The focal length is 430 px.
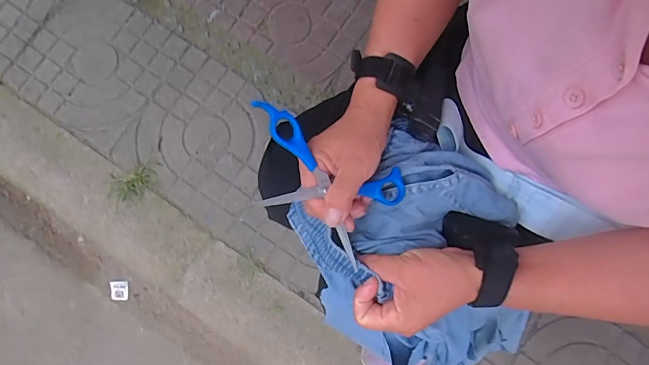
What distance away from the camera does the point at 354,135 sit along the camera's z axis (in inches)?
15.06

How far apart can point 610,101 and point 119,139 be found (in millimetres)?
884

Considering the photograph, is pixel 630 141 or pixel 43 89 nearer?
pixel 630 141

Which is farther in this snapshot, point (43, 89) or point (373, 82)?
point (43, 89)

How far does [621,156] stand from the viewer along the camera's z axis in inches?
10.68

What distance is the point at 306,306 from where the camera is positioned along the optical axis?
848 millimetres

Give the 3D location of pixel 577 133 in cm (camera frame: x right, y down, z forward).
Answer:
(16.8, -3.2, 28.3)

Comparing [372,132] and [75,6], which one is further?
[75,6]

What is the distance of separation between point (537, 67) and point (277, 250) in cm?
67.0

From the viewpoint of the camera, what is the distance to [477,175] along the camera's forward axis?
17.18 inches

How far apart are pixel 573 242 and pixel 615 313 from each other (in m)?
0.07

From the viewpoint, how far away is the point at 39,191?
91.2 cm

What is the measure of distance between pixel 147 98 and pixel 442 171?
704 mm

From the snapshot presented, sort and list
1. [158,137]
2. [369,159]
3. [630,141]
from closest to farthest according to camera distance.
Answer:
[630,141] → [369,159] → [158,137]

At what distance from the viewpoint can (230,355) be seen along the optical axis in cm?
89.0

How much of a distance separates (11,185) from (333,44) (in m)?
0.77

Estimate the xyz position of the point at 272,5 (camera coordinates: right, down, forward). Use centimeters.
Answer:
(-11.3, -38.1, 92.0)

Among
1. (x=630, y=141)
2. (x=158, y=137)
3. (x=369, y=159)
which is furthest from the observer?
(x=158, y=137)

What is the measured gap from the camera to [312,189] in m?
0.38

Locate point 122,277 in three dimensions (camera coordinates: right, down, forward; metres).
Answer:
(-0.436, 0.205, 0.920)

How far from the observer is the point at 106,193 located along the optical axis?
0.90 meters

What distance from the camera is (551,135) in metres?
0.30

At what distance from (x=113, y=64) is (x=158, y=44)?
106 millimetres
